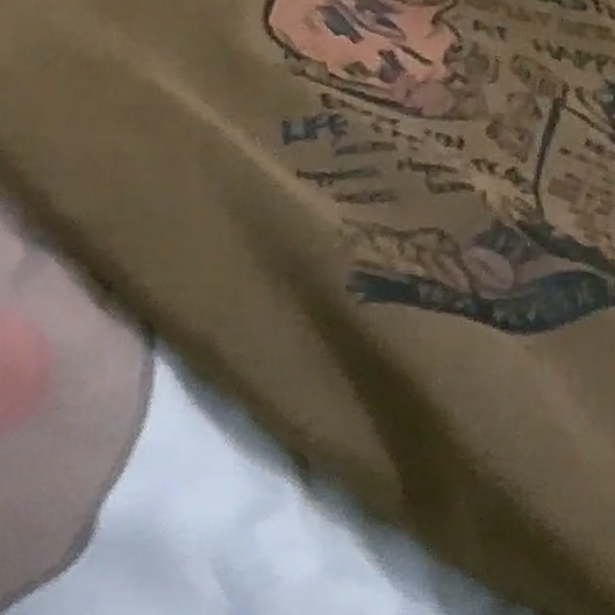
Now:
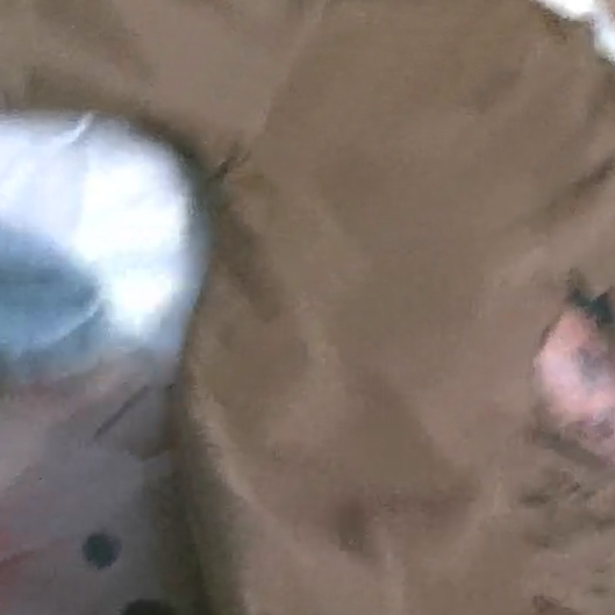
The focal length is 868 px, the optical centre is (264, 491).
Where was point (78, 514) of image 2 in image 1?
out of view
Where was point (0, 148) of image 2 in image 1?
out of view
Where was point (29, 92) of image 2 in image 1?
out of view
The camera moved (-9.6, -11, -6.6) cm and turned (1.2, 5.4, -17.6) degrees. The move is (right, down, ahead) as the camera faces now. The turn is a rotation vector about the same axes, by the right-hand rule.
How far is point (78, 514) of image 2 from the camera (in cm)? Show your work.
In image 1: out of view, so can't triangulate
Depth: about 26.2 cm
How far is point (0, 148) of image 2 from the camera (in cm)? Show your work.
In image 1: out of view, so can't triangulate
Depth: about 27.9 cm
